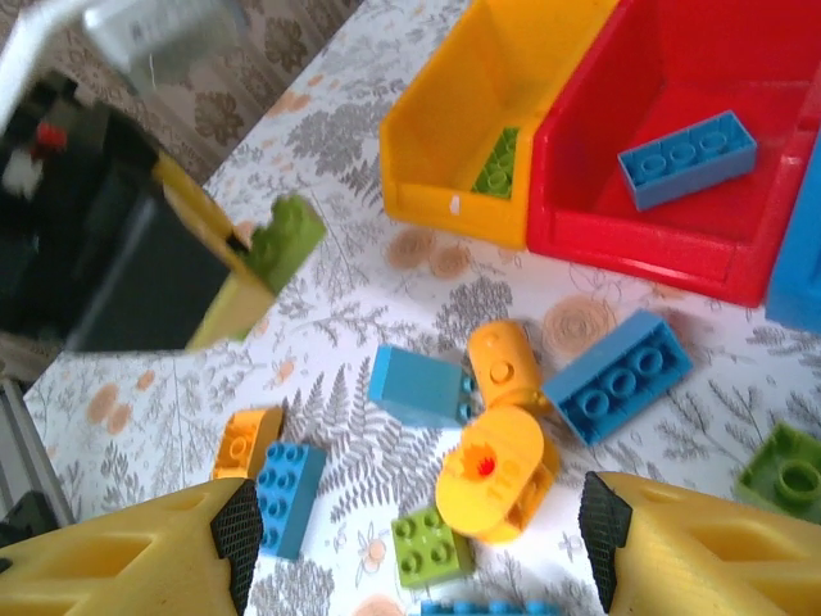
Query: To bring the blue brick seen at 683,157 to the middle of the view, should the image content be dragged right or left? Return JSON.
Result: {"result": "left"}
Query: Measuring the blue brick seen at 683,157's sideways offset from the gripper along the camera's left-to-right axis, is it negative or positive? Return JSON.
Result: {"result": "positive"}
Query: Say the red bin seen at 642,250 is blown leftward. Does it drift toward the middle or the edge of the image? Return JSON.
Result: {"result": "the middle"}
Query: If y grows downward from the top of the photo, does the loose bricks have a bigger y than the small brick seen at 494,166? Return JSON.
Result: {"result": "yes"}
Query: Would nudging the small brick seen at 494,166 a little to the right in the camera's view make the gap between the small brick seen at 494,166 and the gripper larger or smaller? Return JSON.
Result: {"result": "larger"}
